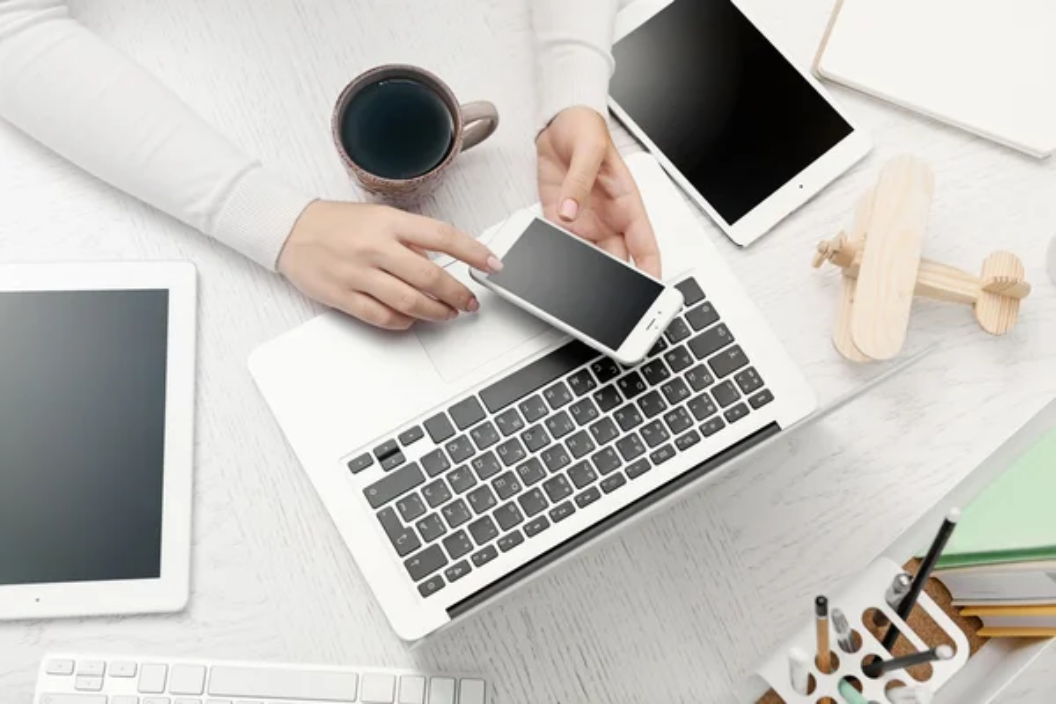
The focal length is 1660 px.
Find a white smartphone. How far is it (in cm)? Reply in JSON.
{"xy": [579, 287], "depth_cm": 113.6}
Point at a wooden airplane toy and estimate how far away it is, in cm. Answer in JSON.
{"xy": [905, 270], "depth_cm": 118.4}
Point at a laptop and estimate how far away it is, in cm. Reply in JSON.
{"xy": [520, 425], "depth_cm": 113.1}
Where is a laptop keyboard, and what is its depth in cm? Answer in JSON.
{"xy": [553, 444], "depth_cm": 112.9}
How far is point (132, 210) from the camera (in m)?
1.22
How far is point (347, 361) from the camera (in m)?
1.15
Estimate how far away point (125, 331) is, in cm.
118.5
